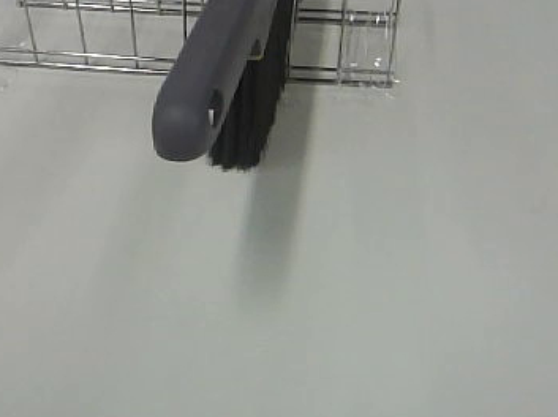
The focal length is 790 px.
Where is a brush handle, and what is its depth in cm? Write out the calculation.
Position in the image: (233, 24)
Edge pixels: (183, 45), (240, 75)
Size in the image = √((240 − 183)² + (75 − 45)²) = 64 px
Physical size ≈ 3.0 cm
Distance from the camera = focal length × physical size / size in the image = 790 × 3.0 / 64 = 37.0 cm
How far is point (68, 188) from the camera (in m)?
0.499
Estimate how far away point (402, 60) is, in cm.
58.8
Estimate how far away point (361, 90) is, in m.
0.565
